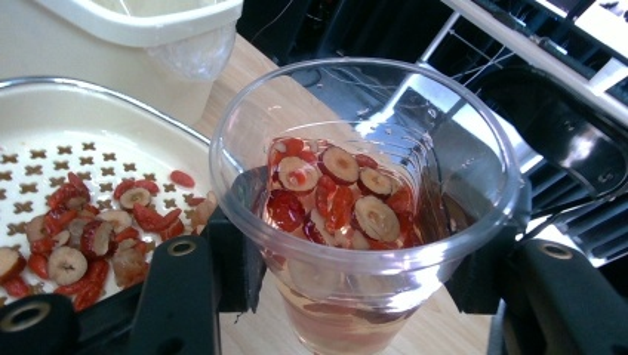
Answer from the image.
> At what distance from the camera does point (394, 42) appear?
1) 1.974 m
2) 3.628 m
1) 1.974 m
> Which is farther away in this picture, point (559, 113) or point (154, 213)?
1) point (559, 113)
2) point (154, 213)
1) point (559, 113)
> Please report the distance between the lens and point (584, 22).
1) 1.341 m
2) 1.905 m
1) 1.341 m
